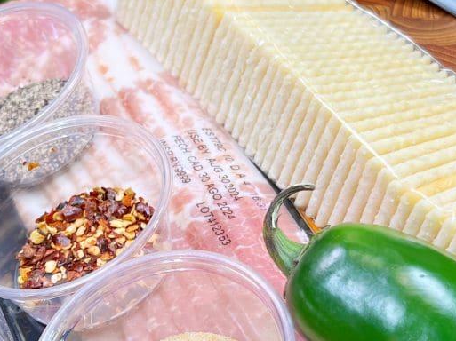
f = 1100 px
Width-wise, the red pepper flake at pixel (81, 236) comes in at 1.6 inches.
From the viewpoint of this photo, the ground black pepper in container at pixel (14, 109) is 14.1 inches away.
